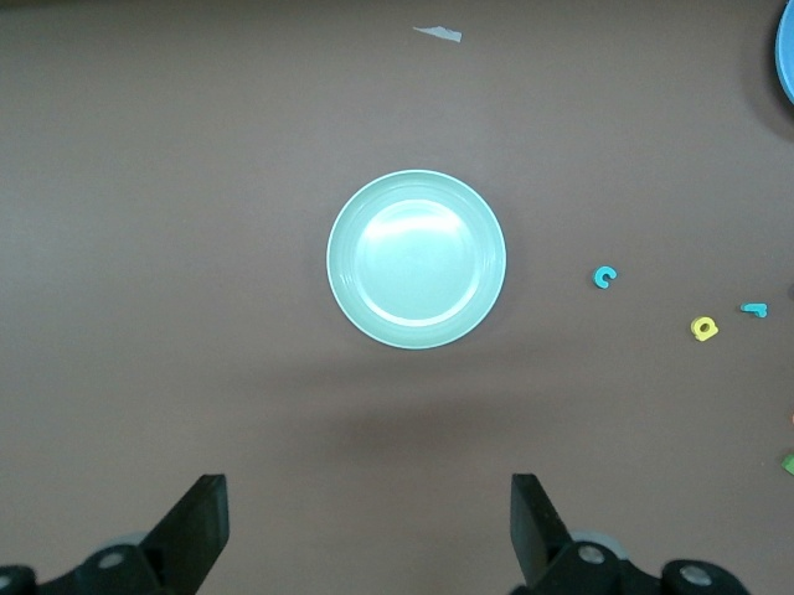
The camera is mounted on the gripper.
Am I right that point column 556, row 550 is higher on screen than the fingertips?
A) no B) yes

A

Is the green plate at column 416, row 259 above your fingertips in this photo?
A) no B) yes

B

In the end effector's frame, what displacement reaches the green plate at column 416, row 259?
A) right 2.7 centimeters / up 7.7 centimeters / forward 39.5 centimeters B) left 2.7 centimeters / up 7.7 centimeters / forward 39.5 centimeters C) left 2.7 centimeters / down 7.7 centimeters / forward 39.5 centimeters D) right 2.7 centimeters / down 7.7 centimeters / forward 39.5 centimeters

A

